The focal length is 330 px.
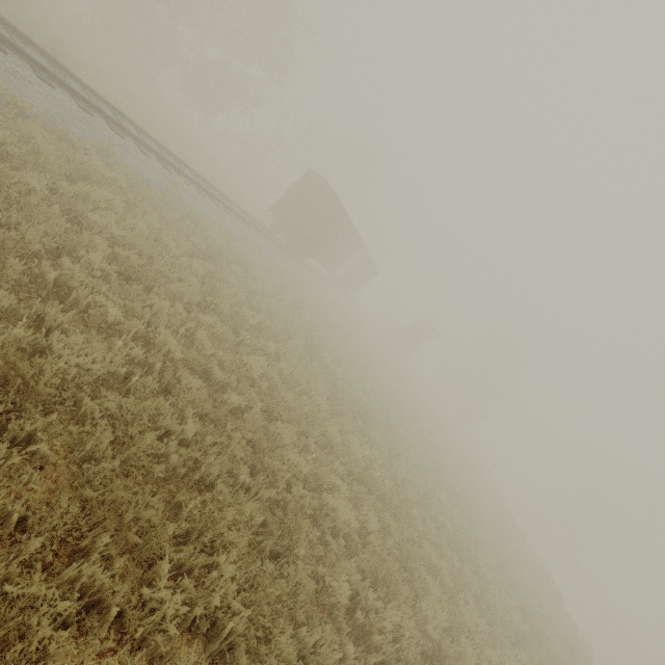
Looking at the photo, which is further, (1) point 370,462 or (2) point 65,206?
(1) point 370,462

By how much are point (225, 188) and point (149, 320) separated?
1847 cm

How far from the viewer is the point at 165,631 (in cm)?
302

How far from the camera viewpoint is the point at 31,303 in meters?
4.26

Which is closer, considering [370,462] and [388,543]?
[388,543]

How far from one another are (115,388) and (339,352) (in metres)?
11.2

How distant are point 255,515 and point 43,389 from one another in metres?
2.95

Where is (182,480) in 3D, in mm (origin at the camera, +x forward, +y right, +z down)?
(4328, -1954, 1927)

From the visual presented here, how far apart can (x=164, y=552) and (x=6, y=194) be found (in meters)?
5.28

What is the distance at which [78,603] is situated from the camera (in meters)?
2.57

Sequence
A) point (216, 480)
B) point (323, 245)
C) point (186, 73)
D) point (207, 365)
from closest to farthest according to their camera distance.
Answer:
point (216, 480)
point (207, 365)
point (323, 245)
point (186, 73)

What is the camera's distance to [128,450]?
3.76 metres

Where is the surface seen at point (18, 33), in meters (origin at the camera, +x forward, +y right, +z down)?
(8.62, -8.15, -7.75)

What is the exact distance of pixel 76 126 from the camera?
8.39 metres

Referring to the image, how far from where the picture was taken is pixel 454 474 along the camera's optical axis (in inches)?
728

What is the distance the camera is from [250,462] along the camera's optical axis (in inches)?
207

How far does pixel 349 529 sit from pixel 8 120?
1001cm

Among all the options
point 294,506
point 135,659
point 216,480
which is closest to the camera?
point 135,659

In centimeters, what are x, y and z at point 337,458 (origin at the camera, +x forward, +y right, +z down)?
(859, 12, 326)

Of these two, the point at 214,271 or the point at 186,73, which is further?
the point at 186,73

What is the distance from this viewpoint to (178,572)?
11.4 feet

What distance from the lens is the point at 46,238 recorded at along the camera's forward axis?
4977 mm

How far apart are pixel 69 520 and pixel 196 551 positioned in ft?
4.38
